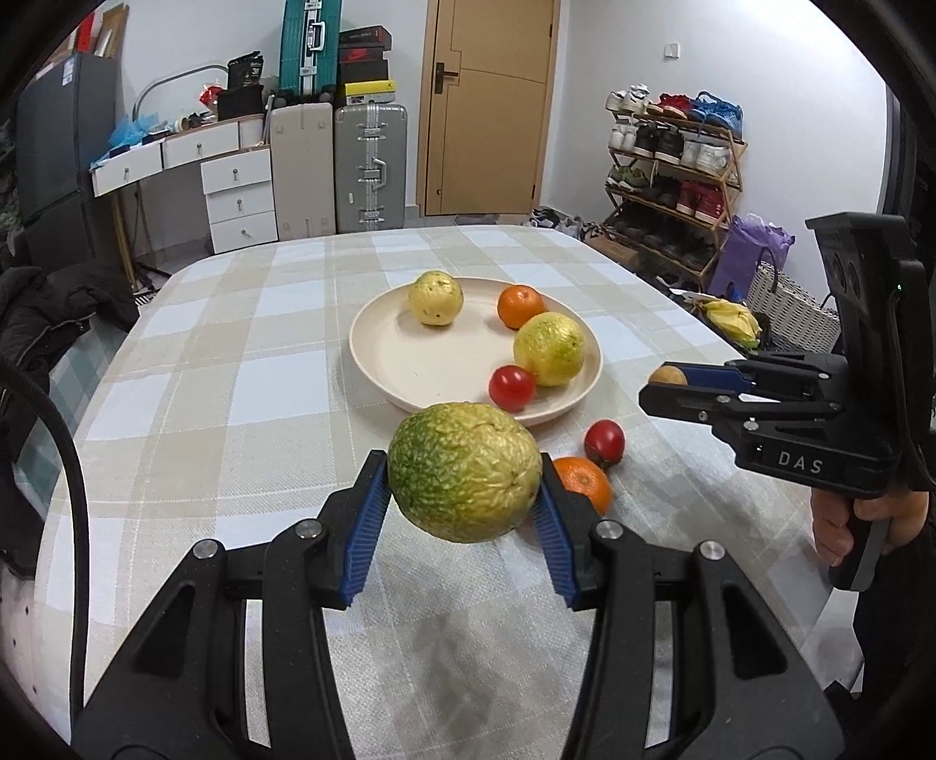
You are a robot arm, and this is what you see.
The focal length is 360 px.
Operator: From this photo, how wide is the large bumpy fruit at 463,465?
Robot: 4.7 cm.
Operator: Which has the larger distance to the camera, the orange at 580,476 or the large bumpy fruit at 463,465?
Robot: The orange.
